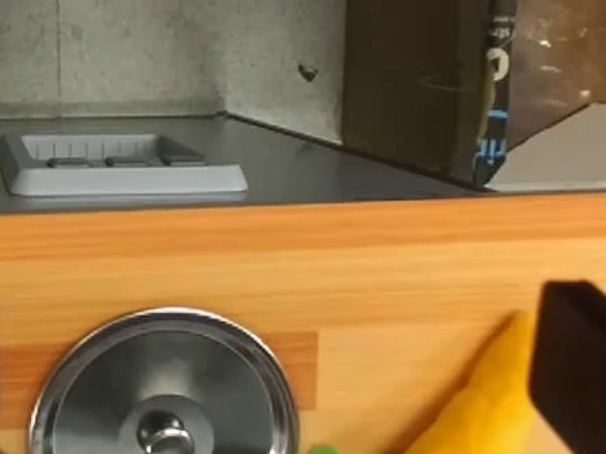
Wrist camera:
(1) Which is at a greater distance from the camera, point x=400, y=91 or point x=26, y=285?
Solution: Point x=400, y=91
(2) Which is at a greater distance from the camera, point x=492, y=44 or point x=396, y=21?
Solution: Point x=396, y=21
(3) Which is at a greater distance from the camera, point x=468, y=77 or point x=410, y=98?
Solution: Point x=410, y=98
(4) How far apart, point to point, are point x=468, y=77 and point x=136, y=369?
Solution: 11.6 inches
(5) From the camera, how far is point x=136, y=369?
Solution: 13.8 inches
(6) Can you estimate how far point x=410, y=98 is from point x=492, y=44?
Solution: 6.9 inches
